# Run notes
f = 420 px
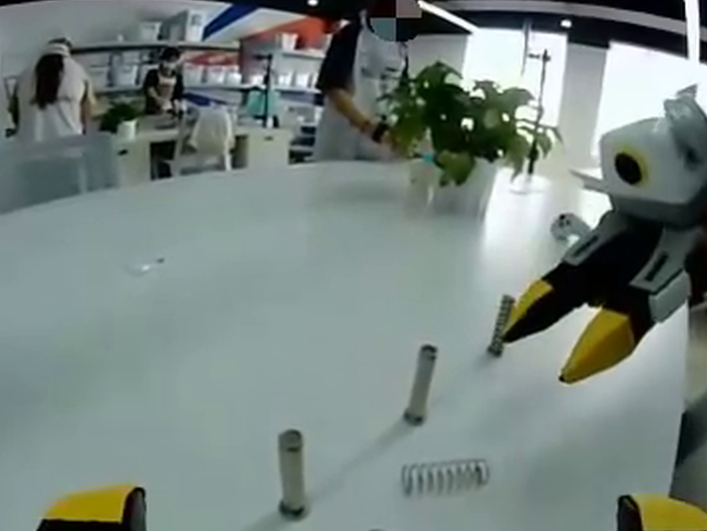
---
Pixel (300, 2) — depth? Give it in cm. 474.4cm
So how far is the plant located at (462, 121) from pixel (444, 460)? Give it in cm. 74.9cm
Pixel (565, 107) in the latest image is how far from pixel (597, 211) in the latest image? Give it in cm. 421.0cm
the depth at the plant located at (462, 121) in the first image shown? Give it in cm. 83.0cm
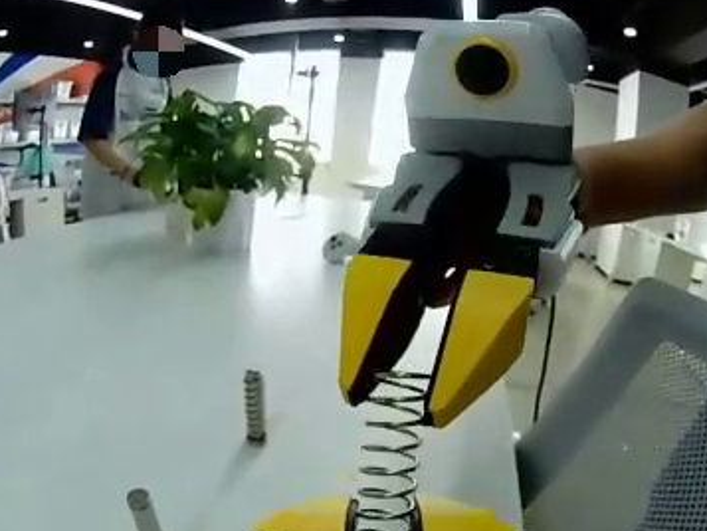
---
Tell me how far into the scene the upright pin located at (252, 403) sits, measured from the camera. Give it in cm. 27.7cm
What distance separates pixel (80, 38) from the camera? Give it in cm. 390.9cm
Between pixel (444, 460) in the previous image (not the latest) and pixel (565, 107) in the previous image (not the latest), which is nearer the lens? pixel (444, 460) in the previous image (not the latest)
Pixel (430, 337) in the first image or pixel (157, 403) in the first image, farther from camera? pixel (430, 337) in the first image
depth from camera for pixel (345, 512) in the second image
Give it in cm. 8.9cm
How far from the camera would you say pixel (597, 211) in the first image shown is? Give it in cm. 120.0cm
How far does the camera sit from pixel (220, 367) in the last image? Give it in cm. 38.7cm
